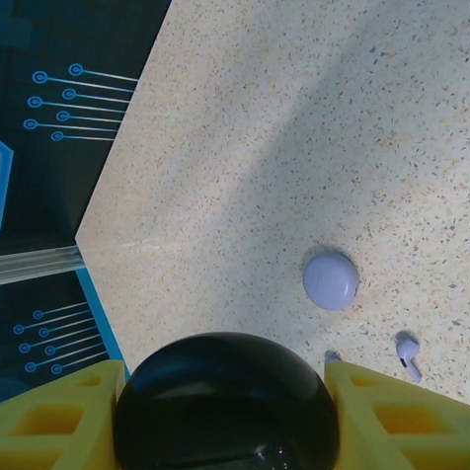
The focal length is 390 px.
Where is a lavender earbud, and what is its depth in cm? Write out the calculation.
Pixel: (408, 352)
Edges: (406, 330), (409, 373)
Apparent span = √((409 - 406)² + (373 - 330)²) = 43 px
Physical span ≈ 3.1 cm
Distance from the camera = focal length × physical span / apparent span = 390 × 3.1 / 43 = 28.1 cm
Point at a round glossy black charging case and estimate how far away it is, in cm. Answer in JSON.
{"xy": [226, 405], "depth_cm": 7.1}
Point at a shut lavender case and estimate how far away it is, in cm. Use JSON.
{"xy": [330, 281], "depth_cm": 31.9}
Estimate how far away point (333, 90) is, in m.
0.315
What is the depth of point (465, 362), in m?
0.267
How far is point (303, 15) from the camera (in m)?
0.326
